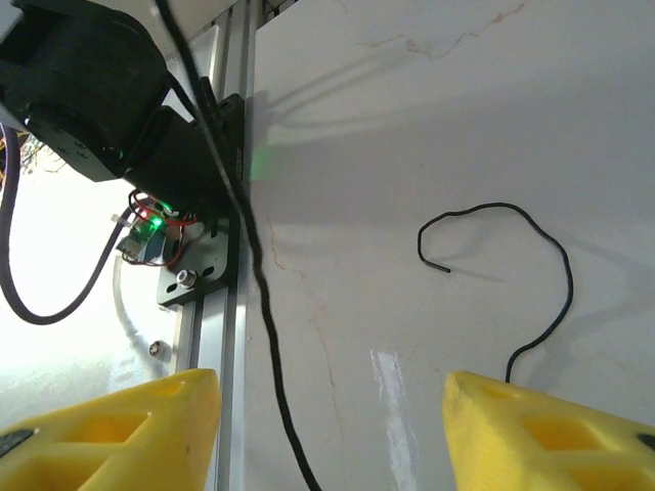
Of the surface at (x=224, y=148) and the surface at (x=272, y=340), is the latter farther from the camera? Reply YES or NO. NO
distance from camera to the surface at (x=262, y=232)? 27.0 centimeters
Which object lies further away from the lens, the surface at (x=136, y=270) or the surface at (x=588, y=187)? the surface at (x=136, y=270)
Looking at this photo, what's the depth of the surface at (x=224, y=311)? 25.5 centimeters
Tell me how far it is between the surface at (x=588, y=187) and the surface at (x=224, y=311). 20.7 centimeters
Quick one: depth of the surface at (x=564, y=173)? 17.7 centimeters
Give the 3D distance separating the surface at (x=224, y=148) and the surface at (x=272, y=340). 16.3 centimeters
